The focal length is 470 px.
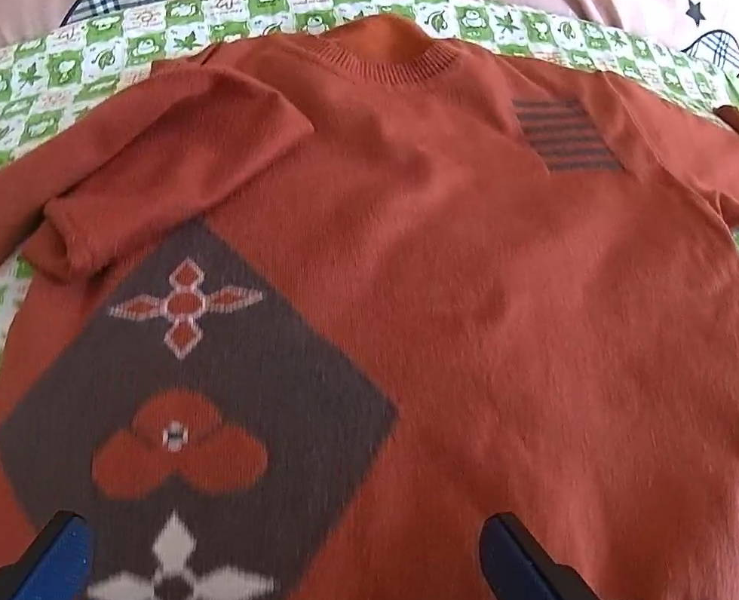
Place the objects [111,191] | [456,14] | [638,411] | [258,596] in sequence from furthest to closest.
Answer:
[456,14] > [111,191] > [638,411] > [258,596]

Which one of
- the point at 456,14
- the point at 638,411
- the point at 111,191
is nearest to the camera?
the point at 638,411

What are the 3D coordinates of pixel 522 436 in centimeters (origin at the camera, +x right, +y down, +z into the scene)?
(6.7, 5.5, 18.4)

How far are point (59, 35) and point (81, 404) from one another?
1.338ft

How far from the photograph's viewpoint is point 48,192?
0.222m

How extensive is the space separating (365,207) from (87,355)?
16.7 centimetres

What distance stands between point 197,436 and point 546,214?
244mm

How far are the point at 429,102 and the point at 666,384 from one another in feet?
0.842

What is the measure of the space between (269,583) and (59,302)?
17.0 cm

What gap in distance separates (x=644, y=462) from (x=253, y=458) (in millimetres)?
178

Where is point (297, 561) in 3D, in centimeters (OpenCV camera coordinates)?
(-2.3, 9.0, 14.1)

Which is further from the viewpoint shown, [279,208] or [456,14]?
[456,14]

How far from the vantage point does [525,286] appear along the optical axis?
241 mm

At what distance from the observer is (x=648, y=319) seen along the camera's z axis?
0.786 ft

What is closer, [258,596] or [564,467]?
[258,596]

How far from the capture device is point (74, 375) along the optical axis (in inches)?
6.93

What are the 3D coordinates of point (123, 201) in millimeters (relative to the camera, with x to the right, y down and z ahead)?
(-127, -57, 220)

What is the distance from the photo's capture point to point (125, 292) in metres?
0.209

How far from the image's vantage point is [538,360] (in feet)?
0.693

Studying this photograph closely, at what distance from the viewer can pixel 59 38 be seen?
33.9cm

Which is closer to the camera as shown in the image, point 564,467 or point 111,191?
point 564,467

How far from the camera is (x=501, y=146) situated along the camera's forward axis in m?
0.327

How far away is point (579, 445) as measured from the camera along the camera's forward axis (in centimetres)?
18.5
